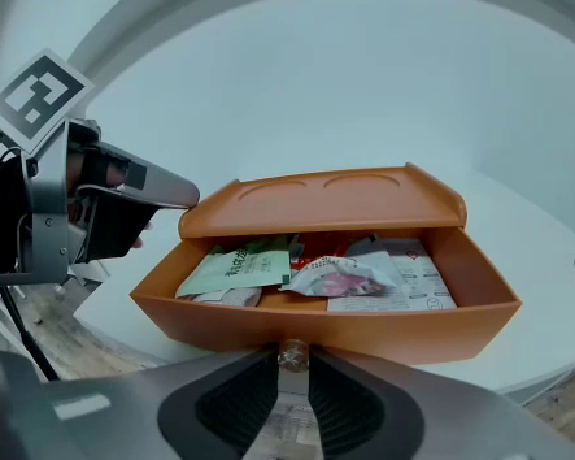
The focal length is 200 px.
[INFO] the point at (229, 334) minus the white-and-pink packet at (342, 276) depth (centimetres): -2
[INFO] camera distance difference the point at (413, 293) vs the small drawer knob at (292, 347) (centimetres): 3
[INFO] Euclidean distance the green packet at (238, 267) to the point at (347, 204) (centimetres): 11
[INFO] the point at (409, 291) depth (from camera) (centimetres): 13
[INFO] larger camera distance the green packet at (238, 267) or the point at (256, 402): green packet at (238, 267)
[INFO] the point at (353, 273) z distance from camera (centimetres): 14
